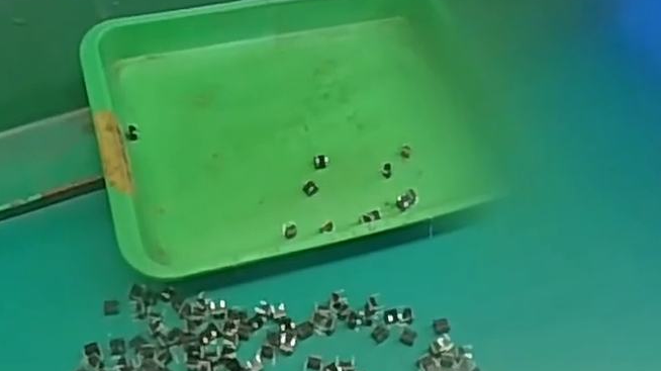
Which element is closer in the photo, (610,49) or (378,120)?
(378,120)

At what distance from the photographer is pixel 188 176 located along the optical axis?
0.367 meters

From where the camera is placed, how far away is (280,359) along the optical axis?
30.8cm

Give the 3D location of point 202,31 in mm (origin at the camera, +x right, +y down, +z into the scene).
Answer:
(-75, -90, 416)

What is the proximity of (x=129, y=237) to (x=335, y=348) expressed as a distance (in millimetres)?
105

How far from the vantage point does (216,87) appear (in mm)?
399

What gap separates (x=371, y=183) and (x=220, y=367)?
128mm

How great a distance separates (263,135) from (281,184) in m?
0.032

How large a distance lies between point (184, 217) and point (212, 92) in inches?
3.20

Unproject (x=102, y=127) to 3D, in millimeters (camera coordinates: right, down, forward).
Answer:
(-113, -29, 349)

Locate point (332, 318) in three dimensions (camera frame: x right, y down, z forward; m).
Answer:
(0.001, 0.061, 0.323)

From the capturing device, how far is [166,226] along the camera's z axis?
348mm

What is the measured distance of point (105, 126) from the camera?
1.149 ft

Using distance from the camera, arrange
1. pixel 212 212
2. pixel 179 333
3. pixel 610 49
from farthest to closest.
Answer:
pixel 610 49 → pixel 212 212 → pixel 179 333

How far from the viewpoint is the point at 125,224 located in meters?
0.323

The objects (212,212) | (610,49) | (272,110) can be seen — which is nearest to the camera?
(212,212)

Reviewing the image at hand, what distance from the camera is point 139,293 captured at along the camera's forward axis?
324mm

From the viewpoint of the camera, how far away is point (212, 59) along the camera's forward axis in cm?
41.0

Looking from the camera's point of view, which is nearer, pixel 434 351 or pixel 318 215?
pixel 434 351

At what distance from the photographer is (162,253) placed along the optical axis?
0.340m

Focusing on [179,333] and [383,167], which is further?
[383,167]

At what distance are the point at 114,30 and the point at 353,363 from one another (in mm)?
228

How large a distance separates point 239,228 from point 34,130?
0.123 meters
